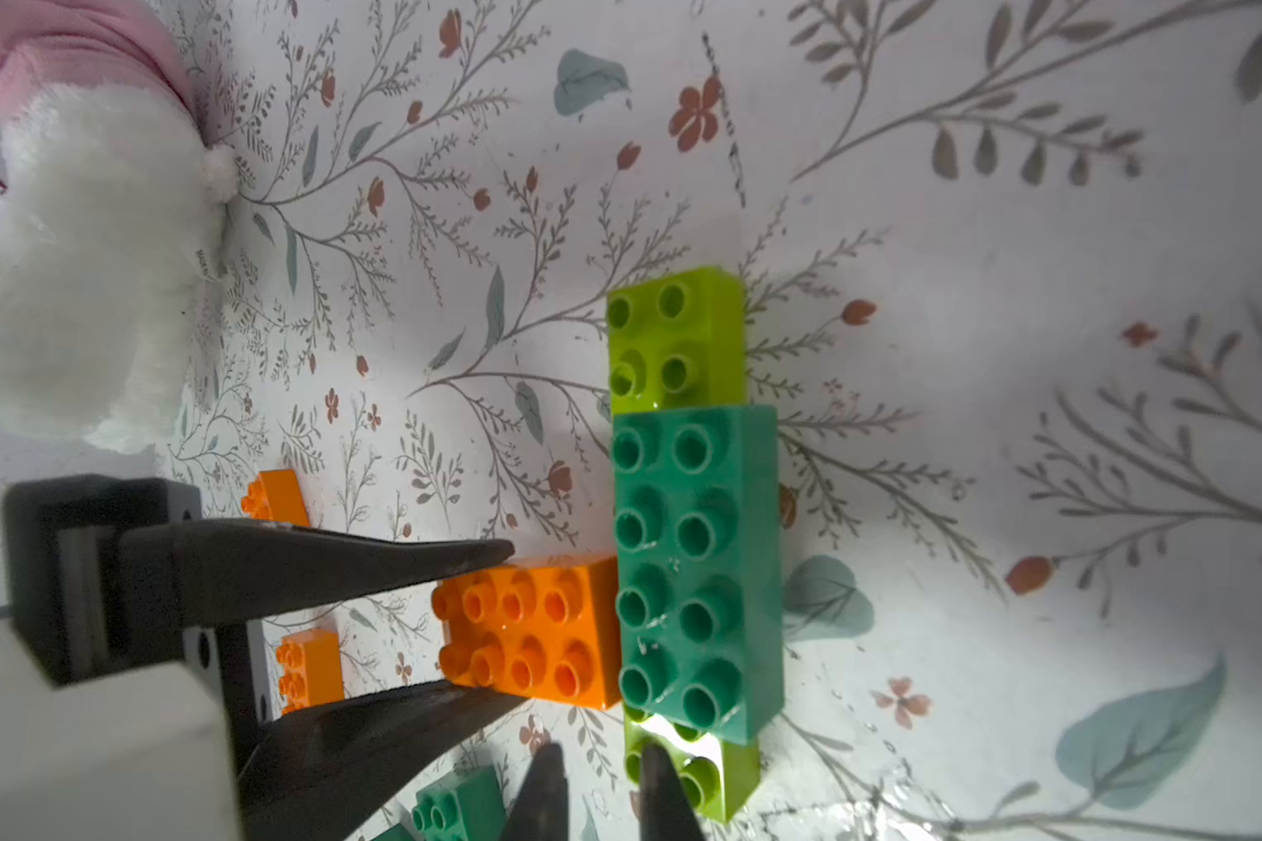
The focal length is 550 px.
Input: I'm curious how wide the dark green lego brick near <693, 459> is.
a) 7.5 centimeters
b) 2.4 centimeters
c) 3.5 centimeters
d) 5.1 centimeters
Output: c) 3.5 centimeters
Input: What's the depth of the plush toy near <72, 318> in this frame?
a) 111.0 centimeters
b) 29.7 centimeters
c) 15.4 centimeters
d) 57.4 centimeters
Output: b) 29.7 centimeters
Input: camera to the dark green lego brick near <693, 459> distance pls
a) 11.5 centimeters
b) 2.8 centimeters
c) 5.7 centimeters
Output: a) 11.5 centimeters
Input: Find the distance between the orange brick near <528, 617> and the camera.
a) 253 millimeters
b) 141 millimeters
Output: b) 141 millimeters
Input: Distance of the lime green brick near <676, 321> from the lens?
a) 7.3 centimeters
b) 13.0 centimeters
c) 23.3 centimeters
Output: b) 13.0 centimeters
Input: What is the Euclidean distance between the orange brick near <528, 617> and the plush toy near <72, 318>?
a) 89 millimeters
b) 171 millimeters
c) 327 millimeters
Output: c) 327 millimeters
